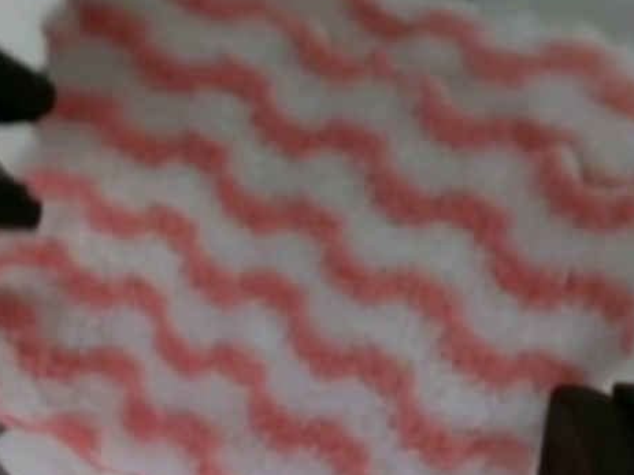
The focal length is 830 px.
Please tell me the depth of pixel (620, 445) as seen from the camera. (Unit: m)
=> Approximately 0.088 m.
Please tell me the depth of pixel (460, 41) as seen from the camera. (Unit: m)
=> Approximately 0.143 m.
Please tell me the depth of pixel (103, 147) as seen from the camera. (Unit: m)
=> Approximately 0.149 m.
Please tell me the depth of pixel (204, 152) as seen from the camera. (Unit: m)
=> Approximately 0.146 m.
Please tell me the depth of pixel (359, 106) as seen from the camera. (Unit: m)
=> Approximately 0.142 m.
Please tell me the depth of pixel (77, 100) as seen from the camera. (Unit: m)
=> Approximately 0.150 m.
